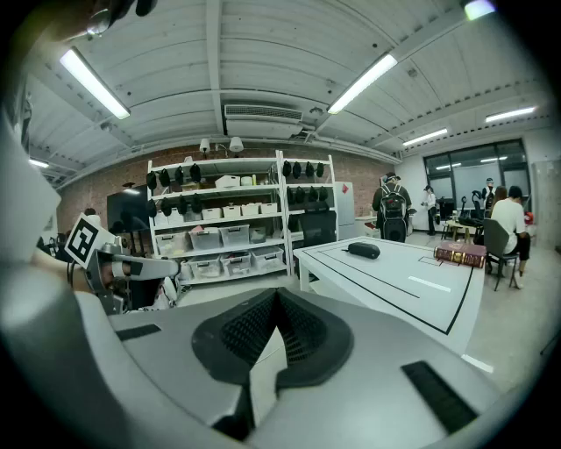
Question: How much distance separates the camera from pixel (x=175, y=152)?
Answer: 6.7 feet

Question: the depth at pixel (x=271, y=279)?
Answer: 6.3 feet

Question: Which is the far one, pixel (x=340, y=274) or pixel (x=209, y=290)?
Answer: pixel (x=209, y=290)

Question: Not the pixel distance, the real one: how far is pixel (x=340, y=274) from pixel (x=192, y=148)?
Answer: 10.2 feet

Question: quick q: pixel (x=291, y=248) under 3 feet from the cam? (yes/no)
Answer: no

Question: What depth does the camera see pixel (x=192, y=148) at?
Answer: 7.1 feet

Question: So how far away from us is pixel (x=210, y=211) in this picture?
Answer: 5.6 feet

